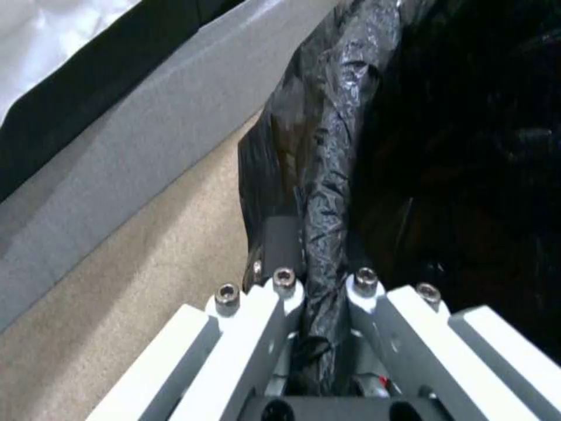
Report the point-to-point distance between the spot at <114, 99> and the spot at <21, 39>.
Options: 21.7 in | 6.1 in | 11.5 in | 41.0 in
6.1 in
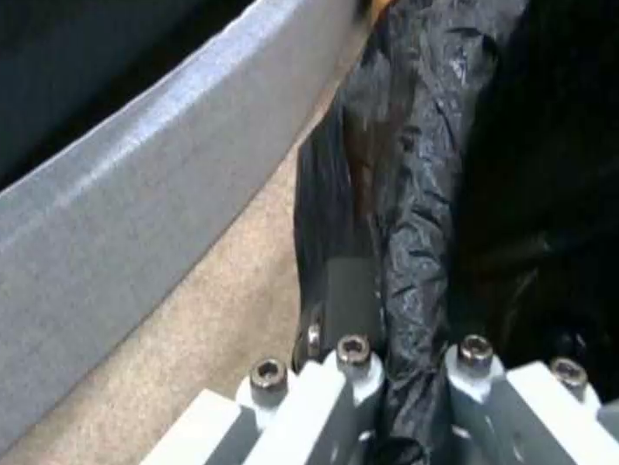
Report the point-to-point distance between the crinkled black bag at <418, 163> and the spot at <111, 239>.
Options: 9.9 in | 5.8 in | 16.8 in | 3.4 in
16.8 in
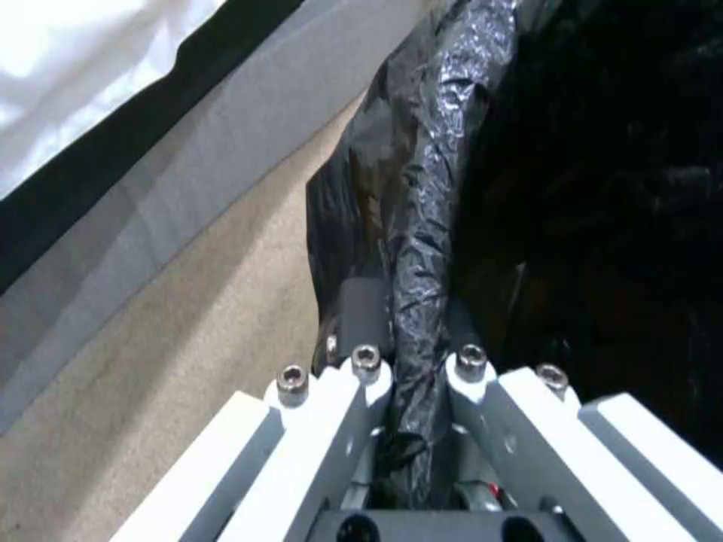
Report the point-to-point distance between the spot at <412, 67> and the spot at <167, 327>.
Options: 20.7 in | 6.3 in | 37.5 in | 11.4 in
20.7 in
